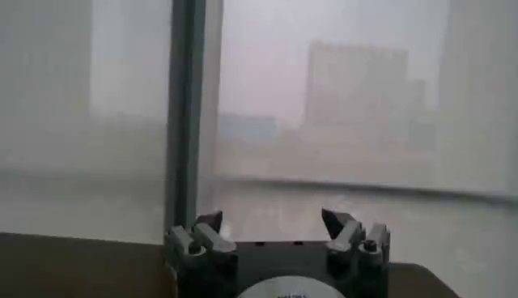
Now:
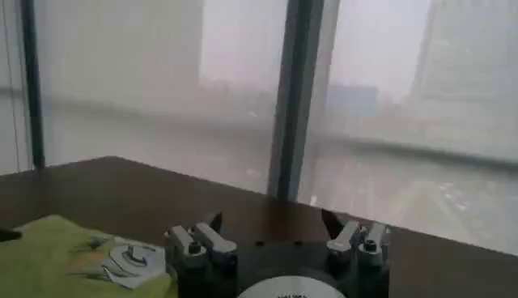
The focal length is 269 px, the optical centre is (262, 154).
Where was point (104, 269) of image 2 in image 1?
out of view
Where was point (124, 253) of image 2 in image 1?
out of view
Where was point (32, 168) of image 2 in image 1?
out of view
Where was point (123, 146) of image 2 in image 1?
out of view
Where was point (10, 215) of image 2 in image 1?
out of view
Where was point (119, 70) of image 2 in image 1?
out of view
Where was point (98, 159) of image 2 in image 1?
out of view
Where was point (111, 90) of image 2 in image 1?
out of view
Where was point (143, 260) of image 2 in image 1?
out of view
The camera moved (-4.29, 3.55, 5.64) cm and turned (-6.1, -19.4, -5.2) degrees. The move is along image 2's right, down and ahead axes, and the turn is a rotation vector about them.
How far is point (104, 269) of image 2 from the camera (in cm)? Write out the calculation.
Match in image 1: out of view, so can't triangulate
Estimated depth ≈ 29.8 cm
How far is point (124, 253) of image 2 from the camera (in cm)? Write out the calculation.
Match in image 1: out of view, so can't triangulate
Estimated depth ≈ 32.7 cm
